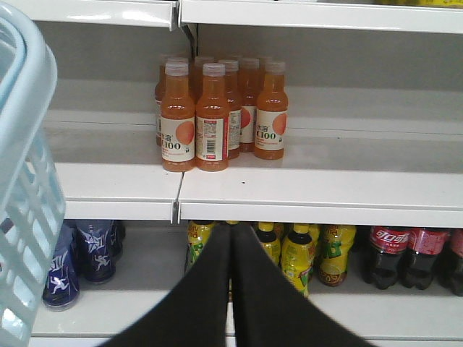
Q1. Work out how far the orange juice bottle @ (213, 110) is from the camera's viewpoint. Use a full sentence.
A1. The orange juice bottle @ (213, 110) has a depth from the camera of 64.5 cm.

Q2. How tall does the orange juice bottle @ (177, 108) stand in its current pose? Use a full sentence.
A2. As it sits, the orange juice bottle @ (177, 108) is 19.2 cm tall.

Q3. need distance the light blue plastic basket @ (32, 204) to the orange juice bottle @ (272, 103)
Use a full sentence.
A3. The light blue plastic basket @ (32, 204) and the orange juice bottle @ (272, 103) are 55.8 cm apart.

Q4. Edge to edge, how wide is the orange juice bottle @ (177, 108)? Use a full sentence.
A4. For the orange juice bottle @ (177, 108), the width is 6.0 cm.

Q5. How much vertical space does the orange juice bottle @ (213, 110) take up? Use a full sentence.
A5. The orange juice bottle @ (213, 110) stands 18.9 cm high.

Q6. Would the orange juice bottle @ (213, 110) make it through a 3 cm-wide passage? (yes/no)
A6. No.

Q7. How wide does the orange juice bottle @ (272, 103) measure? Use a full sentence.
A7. The width of the orange juice bottle @ (272, 103) is 5.8 cm.

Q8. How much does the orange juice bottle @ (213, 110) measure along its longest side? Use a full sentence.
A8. Physically, the orange juice bottle @ (213, 110) is about 19.9 cm in length.

